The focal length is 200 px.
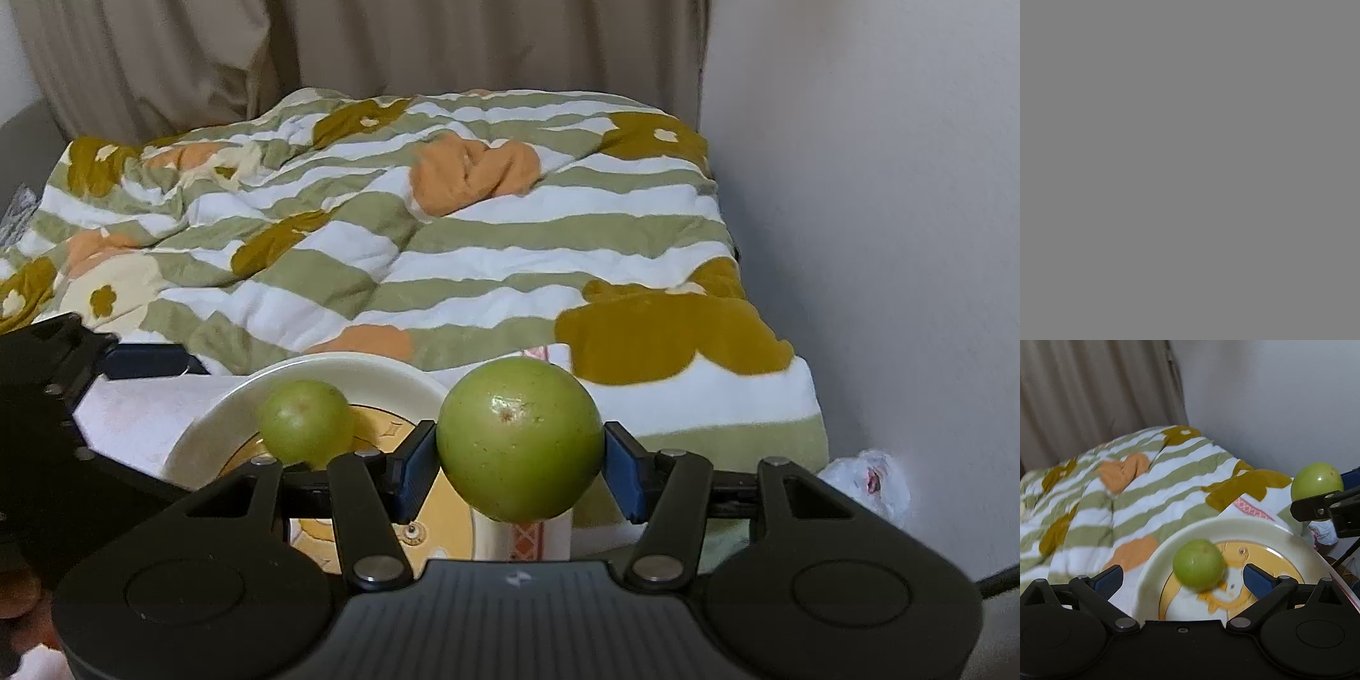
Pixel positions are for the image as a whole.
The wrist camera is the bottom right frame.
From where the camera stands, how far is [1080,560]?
42.9 centimetres

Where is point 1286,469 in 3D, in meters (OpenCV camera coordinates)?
(0.391, -0.167, 0.711)

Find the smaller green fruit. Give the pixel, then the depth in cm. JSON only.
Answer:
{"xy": [1198, 564], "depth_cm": 18.1}

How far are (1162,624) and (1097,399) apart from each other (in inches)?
49.32

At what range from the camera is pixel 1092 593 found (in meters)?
0.077

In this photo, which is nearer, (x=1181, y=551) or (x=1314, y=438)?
(x=1181, y=551)

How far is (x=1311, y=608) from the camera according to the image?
6.1 centimetres

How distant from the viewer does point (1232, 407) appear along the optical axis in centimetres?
79.5

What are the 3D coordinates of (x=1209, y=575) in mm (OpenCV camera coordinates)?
(19, 63, 180)

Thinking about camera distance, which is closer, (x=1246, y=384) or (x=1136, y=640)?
(x=1136, y=640)

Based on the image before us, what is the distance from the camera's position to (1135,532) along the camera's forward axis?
51.6 cm

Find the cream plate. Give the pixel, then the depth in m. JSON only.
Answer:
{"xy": [1301, 541], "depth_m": 0.196}

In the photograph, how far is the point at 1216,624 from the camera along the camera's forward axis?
0.197ft

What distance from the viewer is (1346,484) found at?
6.21 inches

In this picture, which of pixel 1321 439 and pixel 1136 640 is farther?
pixel 1321 439

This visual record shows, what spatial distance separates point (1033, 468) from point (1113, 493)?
80.0 cm

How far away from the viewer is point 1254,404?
684mm

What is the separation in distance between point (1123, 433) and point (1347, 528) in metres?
1.328

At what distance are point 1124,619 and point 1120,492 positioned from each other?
2.160ft
